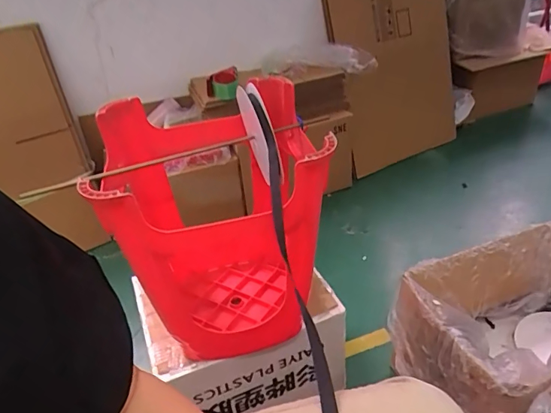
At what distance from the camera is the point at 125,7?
1495 millimetres

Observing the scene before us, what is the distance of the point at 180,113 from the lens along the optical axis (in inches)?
65.65

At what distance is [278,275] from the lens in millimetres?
1054

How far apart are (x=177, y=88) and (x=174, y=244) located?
117.9 centimetres

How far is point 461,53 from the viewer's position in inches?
78.78

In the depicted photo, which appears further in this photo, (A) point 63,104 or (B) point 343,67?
(B) point 343,67

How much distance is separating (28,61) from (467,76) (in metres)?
1.870

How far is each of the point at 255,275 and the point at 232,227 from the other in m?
0.130

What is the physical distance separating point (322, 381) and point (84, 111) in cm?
152.9

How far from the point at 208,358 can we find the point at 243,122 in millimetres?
470

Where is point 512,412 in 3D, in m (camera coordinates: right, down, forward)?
(0.413, 0.360, 0.781)

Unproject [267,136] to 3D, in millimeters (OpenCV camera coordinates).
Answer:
(-12, -116, 741)

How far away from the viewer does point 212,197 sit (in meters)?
1.635

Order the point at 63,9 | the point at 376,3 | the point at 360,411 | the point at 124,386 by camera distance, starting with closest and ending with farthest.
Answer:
the point at 124,386 → the point at 360,411 → the point at 63,9 → the point at 376,3

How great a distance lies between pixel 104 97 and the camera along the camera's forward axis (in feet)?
5.427

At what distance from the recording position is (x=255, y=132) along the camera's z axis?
2.751 feet

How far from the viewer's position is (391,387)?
44.3 cm

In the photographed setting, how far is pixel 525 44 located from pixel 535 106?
427 millimetres

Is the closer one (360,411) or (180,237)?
(360,411)

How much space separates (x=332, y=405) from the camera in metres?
0.428

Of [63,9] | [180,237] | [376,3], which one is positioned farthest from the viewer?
[376,3]

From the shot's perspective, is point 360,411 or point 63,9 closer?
point 360,411

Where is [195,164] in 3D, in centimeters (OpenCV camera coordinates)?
(-28.5, -14.8, 158.7)
